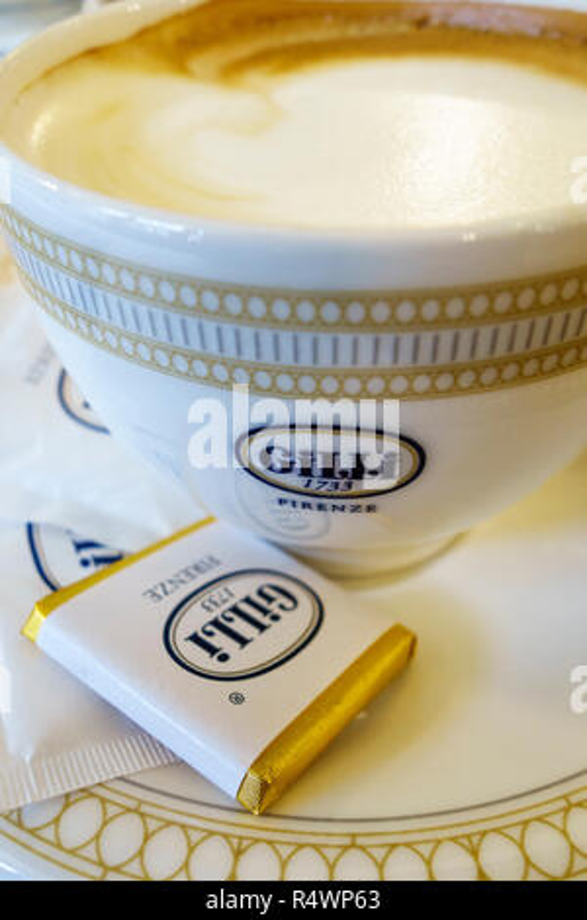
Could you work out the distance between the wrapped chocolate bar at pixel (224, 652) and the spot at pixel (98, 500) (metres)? 0.039
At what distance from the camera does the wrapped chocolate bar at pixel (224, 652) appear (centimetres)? 14.7
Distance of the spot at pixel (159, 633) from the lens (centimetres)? 14.9
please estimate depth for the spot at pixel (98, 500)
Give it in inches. 7.0
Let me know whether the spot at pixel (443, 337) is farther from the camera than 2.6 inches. Yep
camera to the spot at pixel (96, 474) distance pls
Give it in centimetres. 18.2
